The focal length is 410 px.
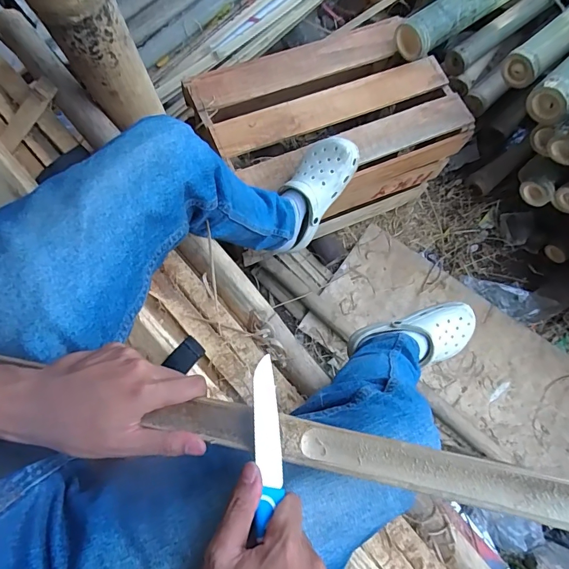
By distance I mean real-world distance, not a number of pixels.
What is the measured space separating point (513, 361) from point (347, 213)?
66.4cm

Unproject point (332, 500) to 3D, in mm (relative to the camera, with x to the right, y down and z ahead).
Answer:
(37, 166, 314)

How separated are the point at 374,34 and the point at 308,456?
103.5 cm

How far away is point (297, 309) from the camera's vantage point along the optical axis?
1196 mm

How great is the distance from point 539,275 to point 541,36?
2.270 ft

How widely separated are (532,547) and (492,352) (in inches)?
20.06

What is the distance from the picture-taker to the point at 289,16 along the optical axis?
1.268m

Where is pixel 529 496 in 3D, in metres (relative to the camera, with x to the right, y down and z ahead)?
(0.165, 0.143, 0.275)

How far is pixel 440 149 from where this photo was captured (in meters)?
0.985

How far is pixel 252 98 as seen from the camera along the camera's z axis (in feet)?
3.025

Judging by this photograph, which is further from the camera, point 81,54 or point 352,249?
point 352,249

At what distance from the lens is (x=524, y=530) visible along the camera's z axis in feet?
3.549

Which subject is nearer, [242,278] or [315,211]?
[242,278]

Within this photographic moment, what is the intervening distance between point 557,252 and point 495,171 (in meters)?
0.322

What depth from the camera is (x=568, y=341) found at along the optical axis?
1224 mm

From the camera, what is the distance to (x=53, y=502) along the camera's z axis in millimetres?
321

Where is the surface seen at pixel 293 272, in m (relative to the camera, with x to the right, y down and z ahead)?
(0.027, -0.034, 1.206)

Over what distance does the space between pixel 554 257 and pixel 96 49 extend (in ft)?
4.050

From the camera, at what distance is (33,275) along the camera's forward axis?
33.7cm

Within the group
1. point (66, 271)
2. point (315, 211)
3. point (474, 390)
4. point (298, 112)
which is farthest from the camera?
point (474, 390)

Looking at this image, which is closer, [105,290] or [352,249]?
[105,290]

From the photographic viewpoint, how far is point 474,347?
3.977 feet

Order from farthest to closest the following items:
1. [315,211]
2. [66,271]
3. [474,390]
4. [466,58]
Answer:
[474,390]
[466,58]
[315,211]
[66,271]
